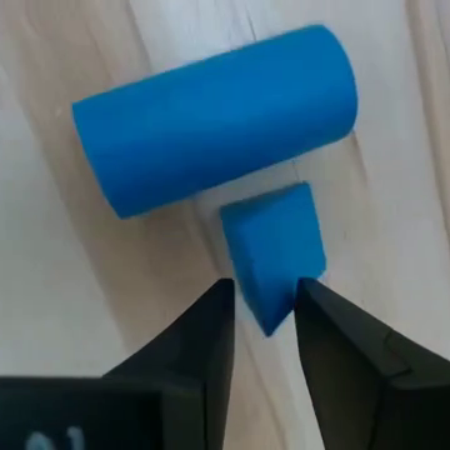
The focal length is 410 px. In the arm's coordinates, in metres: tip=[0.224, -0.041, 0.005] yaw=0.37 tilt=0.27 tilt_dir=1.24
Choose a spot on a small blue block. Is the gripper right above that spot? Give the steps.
Small blue block: pixel (274, 254)
Where the gripper would land: (266, 297)
Error right in the picture ~ 0.001 m
Error up in the picture ~ 0.011 m
Picture right, in the arm's axes = (cos(yaw), sin(yaw)) = (cos(0.37), sin(0.37)) = (0.932, 0.362)
Picture up, in the arm's axes = (-sin(yaw), cos(yaw)) = (-0.362, 0.932)
Move = error right * picture right + error up * picture up = 0.001 * (0.932, 0.362) + 0.011 * (-0.362, 0.932) = (-0.003, 0.011) m
Goal = tip + move = (0.224, -0.041) + (-0.003, 0.011) = (0.221, -0.030) m
Length of the move = sqrt((-0.003)**2 + 0.011**2) = 0.011 m
Lined up (within 0.02 m)? 0.011 < 0.02, so yes
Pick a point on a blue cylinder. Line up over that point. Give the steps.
Blue cylinder: pixel (215, 121)
Where the gripper would land: (266, 297)
Error right in the picture ~ -0.016 m
Error up in the picture ~ 0.044 m
Picture right, in the arm's axes = (cos(yaw), sin(yaw)) = (cos(0.37), sin(0.37)) = (0.932, 0.362)
Picture up, in the arm's axes = (-sin(yaw), cos(yaw)) = (-0.362, 0.932)
Move = error right * picture right + error up * picture up = -0.016 * (0.932, 0.362) + 0.044 * (-0.362, 0.932) = (-0.031, 0.035) m
Goal = tip + move = (0.224, -0.041) + (-0.031, 0.035) = (0.193, -0.006) m
Length of the move = sqrt((-0.031)**2 + 0.035**2) = 0.047 m
Lined up before the move (within 0.02 m)? 0.047 >= 0.02, so no
